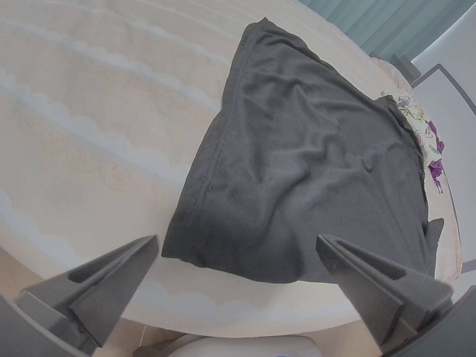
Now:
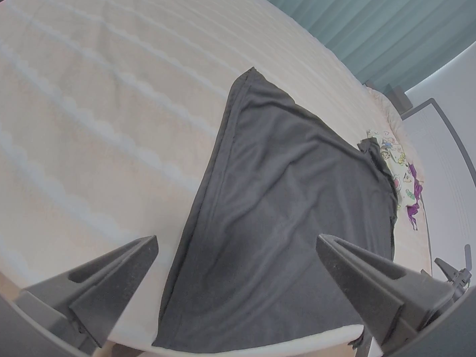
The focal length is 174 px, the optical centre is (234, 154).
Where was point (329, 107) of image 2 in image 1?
[341, 65]
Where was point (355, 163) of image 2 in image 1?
[375, 114]
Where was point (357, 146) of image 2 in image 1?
[375, 102]
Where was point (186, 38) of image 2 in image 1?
[191, 0]
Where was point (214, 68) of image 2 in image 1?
[224, 21]
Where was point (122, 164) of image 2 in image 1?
[137, 86]
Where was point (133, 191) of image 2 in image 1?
[150, 109]
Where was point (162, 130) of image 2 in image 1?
[179, 60]
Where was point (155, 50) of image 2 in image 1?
[163, 7]
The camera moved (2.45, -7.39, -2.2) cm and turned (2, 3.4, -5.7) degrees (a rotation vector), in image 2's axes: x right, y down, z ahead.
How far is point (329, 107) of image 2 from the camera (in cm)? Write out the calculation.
In image 1: (341, 65)
Lens distortion: too large to triangulate
Depth: about 48.2 cm
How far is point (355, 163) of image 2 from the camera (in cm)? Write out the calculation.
In image 1: (375, 114)
Lens distortion: too large to triangulate
Depth: about 39.6 cm
